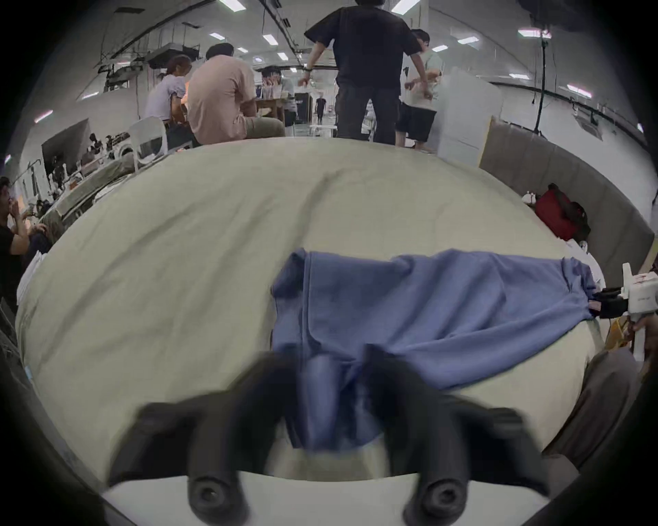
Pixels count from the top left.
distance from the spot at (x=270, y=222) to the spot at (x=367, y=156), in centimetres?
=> 47.6
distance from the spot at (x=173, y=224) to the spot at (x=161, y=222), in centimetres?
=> 3.7
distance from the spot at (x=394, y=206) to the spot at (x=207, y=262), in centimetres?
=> 27.9
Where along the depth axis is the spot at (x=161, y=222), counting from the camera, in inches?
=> 9.0
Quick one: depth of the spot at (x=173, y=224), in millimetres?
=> 225
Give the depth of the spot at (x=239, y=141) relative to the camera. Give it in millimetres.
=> 775
